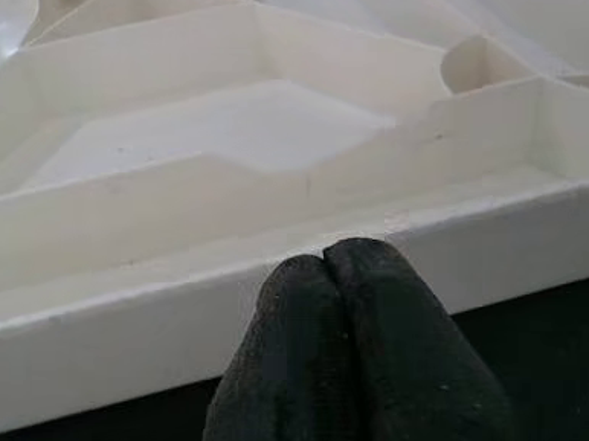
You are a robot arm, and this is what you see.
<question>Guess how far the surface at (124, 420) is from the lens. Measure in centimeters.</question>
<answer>About 14.6 cm.</answer>
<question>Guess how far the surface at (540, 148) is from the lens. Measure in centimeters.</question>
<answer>About 17.4 cm.</answer>
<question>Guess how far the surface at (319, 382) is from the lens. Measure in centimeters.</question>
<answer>About 6.5 cm.</answer>
